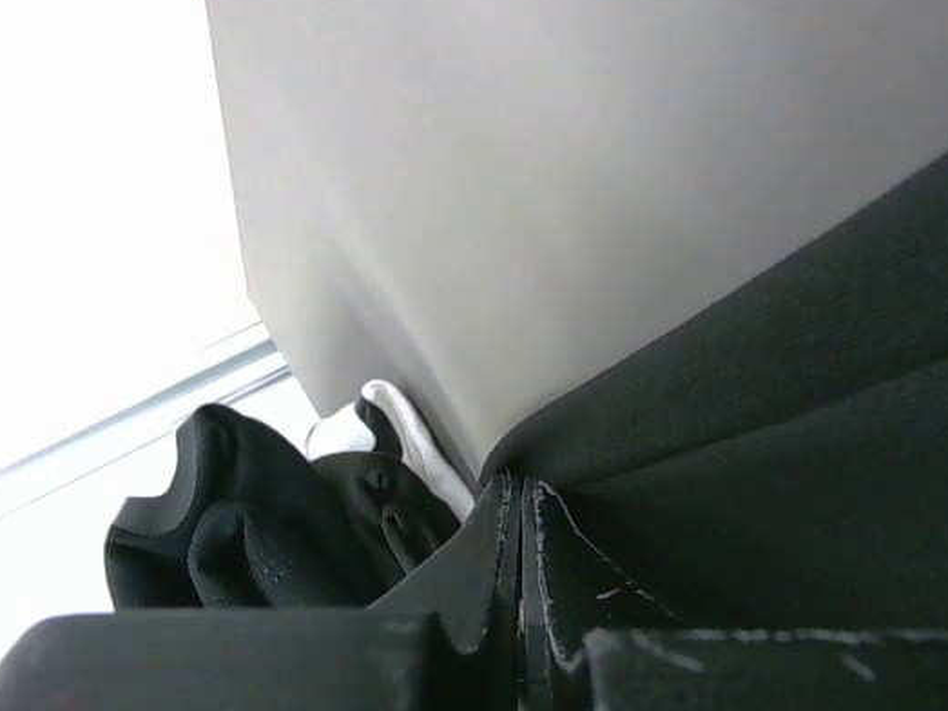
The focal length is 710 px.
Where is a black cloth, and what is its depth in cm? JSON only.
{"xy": [252, 528], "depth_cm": 15.1}
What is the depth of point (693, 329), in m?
0.085
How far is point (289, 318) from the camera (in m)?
0.298
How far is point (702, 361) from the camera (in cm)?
8.6
